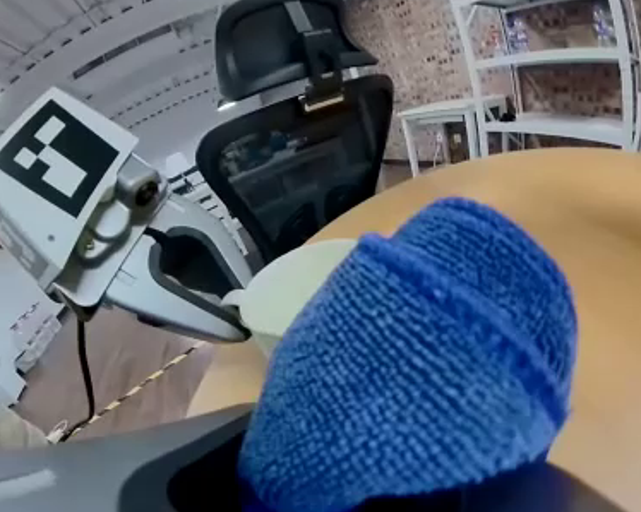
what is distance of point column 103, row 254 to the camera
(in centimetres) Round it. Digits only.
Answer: 12
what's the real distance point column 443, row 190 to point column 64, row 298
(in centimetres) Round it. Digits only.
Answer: 49
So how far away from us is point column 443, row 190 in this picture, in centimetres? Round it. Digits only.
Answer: 42
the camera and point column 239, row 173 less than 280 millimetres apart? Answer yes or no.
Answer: No.
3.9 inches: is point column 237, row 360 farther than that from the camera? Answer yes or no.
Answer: Yes.
